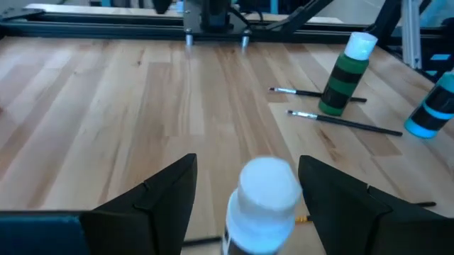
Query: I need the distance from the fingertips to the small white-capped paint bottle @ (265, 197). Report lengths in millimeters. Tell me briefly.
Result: About 20mm from the small white-capped paint bottle @ (265, 197).
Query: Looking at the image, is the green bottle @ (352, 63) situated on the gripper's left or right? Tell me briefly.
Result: Right, I think.
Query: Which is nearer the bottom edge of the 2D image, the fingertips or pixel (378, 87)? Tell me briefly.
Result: The fingertips are nearer the bottom of the 2D image than pixel (378, 87).
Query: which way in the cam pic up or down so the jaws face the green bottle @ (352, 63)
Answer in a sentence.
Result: That's a move up.
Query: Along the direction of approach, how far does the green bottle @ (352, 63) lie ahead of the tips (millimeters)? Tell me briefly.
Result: The green bottle @ (352, 63): 167mm.
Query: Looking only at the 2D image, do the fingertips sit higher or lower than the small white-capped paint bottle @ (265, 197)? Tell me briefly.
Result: In the 2D image, the fingertips appear higher than the small white-capped paint bottle @ (265, 197).
